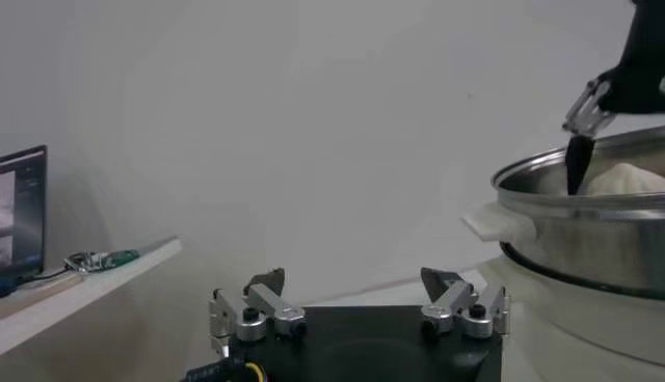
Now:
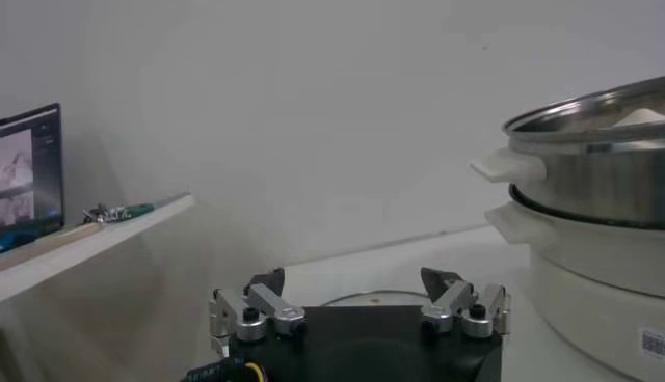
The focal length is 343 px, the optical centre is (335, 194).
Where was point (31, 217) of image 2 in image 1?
[8, 263]
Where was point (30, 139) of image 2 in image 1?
[13, 181]
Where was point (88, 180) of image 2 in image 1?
[72, 222]
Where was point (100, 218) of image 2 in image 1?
[82, 267]
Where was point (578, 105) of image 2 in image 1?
[561, 155]
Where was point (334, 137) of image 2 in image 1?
[324, 181]
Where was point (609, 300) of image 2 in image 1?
[608, 365]
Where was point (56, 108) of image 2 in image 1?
[43, 150]
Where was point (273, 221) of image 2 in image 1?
[263, 265]
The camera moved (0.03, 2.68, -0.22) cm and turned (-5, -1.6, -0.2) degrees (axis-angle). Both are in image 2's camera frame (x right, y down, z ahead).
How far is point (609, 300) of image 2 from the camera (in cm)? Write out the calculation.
Match in image 1: (608, 365)
Lens distortion: small
Without the rotation = (608, 365) rotated by (5, 1.6, 0.2) degrees = (612, 333)
Parallax in y = 333 − 300 = 33 px
Pixels from centre = 333 − 194 = 139 px
Depth = (focal length × move down − pixels from centre × move ahead) / parallax = (343 × 2.68 − 139 × (-0.22)) / 33 = (919.24 − (-30.58)) / 33 = 949.82 / 33 = 28.8 cm
